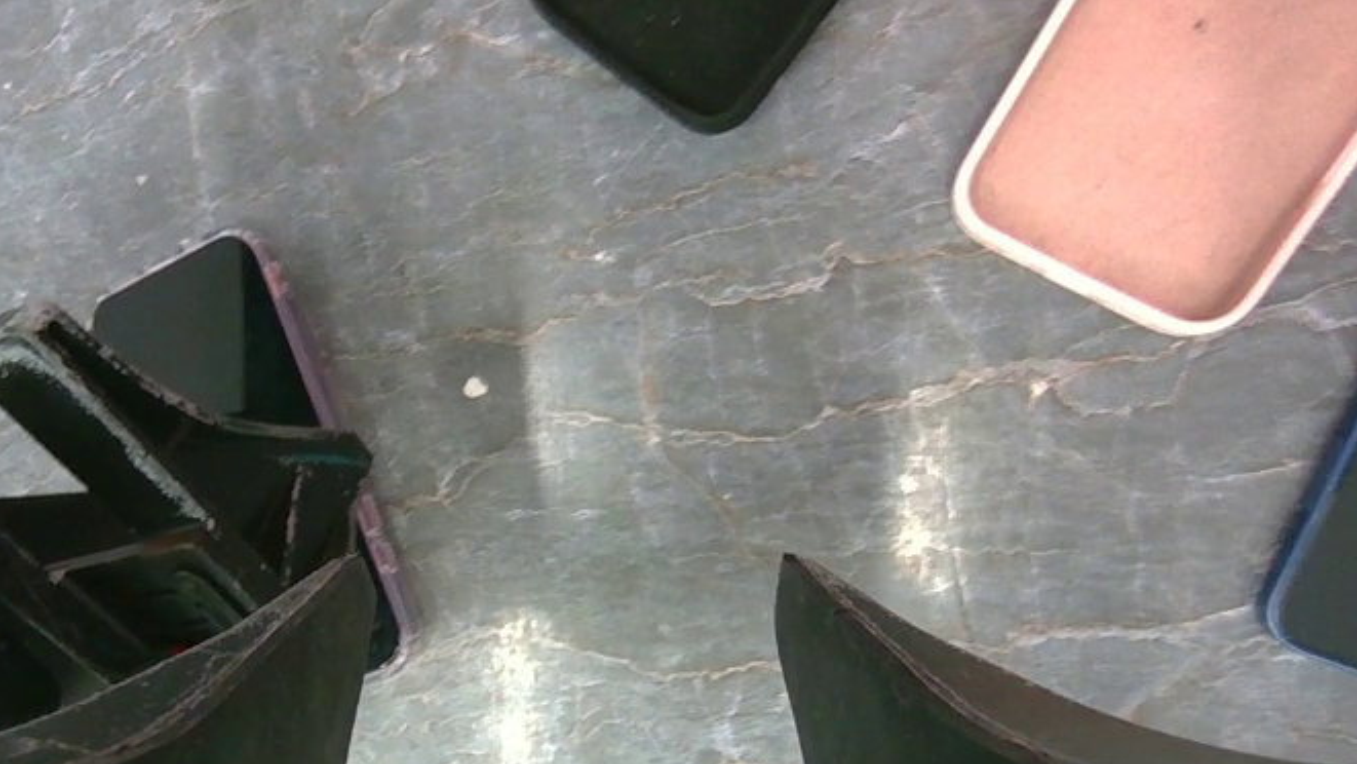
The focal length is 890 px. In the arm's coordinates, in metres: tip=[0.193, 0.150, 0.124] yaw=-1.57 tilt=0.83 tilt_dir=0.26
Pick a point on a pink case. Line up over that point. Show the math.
Pink case: pixel (1195, 136)
Where the gripper would land: (682, 499)
Error right in the image ≈ 0.127 m
Error up in the image ≈ 0.092 m
Image right, in the arm's axes = (cos(yaw), sin(yaw)) = (cos(-1.57), sin(-1.57)) = (0.001, -1.000)
Image up, in the arm's axes = (-sin(yaw), cos(yaw)) = (1.000, 0.001)
Move = error right · image right + error up · image up = 0.127 · (0.001, -1.000) + 0.092 · (1.000, 0.001) = (0.092, -0.127) m
Target = tip + move = (0.193, 0.150) + (0.092, -0.127) = (0.285, 0.023) m
Distance to move = √(0.092² + (-0.127)²) = 0.157 m
Already lined up (within 0.02 m)? 0.157 ≥ 0.02, so no
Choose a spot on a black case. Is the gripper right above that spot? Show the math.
Black case: pixel (692, 33)
Where the gripper would land: (682, 499)
Error right in the image ≈ 0.005 m
Error up in the image ≈ 0.129 m
Image right, in the arm's axes = (cos(yaw), sin(yaw)) = (cos(-1.57), sin(-1.57)) = (0.001, -1.000)
Image up, in the arm's axes = (-sin(yaw), cos(yaw)) = (1.000, 0.001)
Move = error right · image right + error up · image up = 0.005 · (0.001, -1.000) + 0.129 · (1.000, 0.001) = (0.129, -0.005) m
Target = tip + move = (0.193, 0.150) + (0.129, -0.005) = (0.322, 0.145) m
Distance to move = √(0.129² + (-0.005)²) = 0.129 m
Lined up (within 0.02 m)? 0.129 ≥ 0.02, so no
